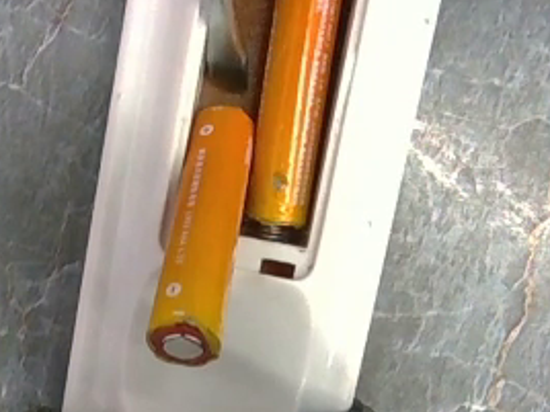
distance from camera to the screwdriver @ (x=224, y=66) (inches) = 5
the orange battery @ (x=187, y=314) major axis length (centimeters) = 4
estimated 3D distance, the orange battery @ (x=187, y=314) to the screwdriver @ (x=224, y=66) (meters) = 0.04
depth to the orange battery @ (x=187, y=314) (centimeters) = 10
